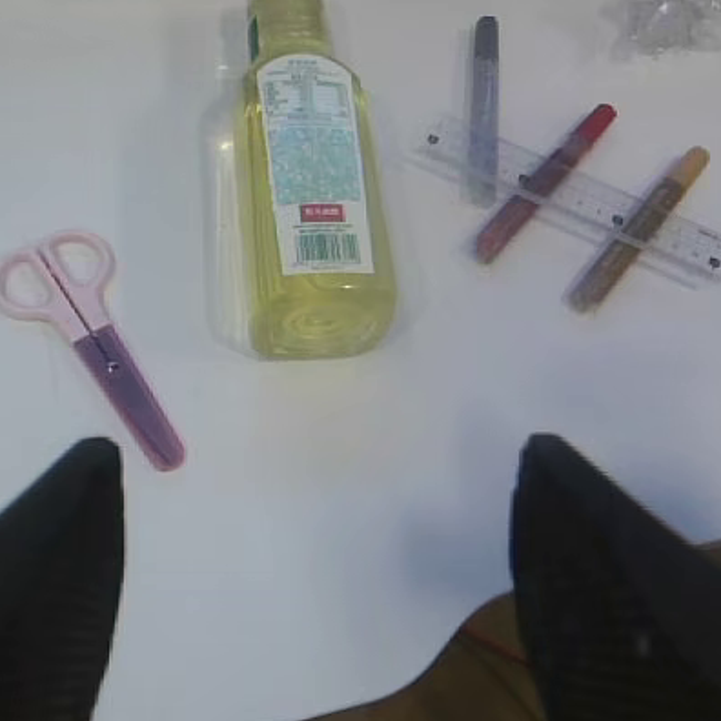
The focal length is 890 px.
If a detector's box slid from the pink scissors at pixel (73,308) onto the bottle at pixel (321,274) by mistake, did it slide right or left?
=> Right.
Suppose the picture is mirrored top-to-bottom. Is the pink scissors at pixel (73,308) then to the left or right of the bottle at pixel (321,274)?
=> Left.
